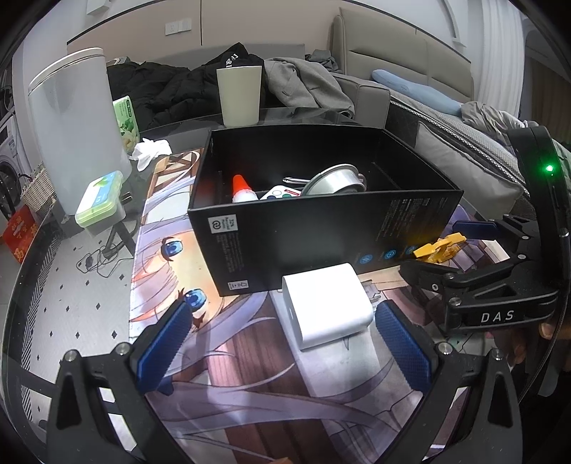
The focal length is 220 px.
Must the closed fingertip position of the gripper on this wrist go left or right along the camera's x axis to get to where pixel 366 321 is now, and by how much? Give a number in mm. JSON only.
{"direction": "right", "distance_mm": 45}

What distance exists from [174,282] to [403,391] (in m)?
0.172

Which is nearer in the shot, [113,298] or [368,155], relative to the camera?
[113,298]

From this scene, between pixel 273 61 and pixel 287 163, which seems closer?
pixel 287 163

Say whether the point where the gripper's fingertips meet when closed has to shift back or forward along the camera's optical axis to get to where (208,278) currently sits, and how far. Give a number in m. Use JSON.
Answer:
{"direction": "forward", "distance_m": 0.019}

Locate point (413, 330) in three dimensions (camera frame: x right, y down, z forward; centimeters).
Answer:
(5.4, 3.9, 7.5)

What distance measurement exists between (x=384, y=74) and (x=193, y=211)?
1.546 metres

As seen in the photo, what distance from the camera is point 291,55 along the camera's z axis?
1.016 meters

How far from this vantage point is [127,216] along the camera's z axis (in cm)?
19.8

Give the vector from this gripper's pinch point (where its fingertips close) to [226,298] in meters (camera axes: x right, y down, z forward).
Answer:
(-0.039, 0.006, 0.008)

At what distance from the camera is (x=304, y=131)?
0.183 metres

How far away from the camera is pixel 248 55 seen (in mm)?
655

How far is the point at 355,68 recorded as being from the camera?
1070 mm

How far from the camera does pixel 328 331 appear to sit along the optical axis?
0.101 m

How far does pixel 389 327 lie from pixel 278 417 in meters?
0.075

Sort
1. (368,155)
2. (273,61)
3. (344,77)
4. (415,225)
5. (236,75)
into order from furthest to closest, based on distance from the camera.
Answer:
(344,77) → (273,61) → (236,75) → (368,155) → (415,225)

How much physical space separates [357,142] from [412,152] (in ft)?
0.197

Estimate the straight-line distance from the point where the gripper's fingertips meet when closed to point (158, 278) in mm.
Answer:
98

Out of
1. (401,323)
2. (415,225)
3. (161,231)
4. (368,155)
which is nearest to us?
(401,323)

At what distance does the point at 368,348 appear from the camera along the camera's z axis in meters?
0.115

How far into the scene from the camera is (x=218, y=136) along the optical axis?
17.0cm

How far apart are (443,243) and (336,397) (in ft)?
0.438

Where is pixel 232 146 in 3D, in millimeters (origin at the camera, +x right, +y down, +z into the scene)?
(-46, -81, 180)

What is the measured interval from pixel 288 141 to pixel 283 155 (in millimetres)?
15

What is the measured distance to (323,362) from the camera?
0.111 meters

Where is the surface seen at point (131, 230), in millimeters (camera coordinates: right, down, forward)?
(-154, -7, 183)

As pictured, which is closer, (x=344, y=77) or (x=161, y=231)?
(x=161, y=231)
